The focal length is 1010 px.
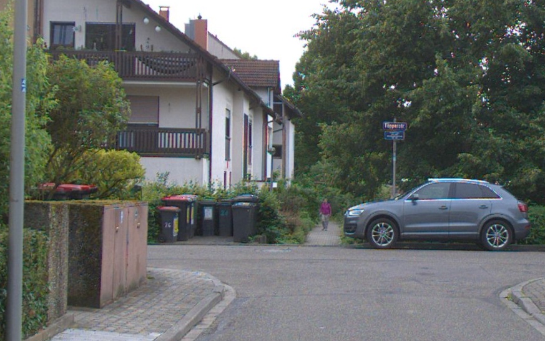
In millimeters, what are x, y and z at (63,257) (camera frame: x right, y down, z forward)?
(-1965, 789, 9800)

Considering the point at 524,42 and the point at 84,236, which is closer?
the point at 84,236

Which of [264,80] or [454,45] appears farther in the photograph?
[264,80]

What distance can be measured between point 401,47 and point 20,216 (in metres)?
19.3

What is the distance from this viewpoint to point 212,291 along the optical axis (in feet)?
44.1

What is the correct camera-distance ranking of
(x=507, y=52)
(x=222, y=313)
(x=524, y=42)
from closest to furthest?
(x=222, y=313) → (x=507, y=52) → (x=524, y=42)

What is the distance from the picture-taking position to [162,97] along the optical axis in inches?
1614

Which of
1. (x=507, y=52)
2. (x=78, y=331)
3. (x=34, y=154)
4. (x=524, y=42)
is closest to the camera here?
(x=34, y=154)

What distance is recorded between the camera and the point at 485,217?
73.6 ft

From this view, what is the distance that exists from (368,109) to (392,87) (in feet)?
6.17

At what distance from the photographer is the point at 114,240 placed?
457 inches

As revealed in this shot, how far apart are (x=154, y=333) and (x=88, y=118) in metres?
2.60

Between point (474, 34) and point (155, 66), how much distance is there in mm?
17314

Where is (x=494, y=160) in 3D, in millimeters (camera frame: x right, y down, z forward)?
(5773, -246, 25858)

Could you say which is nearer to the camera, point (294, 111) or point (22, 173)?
point (22, 173)

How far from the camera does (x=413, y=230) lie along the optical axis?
22558 millimetres

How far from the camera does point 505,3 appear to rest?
82.1 feet

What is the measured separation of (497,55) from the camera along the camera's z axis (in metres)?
26.4

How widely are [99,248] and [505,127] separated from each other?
17.7 metres

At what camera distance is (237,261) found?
19.4m

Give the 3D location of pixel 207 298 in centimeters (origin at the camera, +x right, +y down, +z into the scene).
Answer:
(-80, 152, 1267)

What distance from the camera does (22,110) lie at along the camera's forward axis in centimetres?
796

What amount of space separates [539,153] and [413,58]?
4078 mm
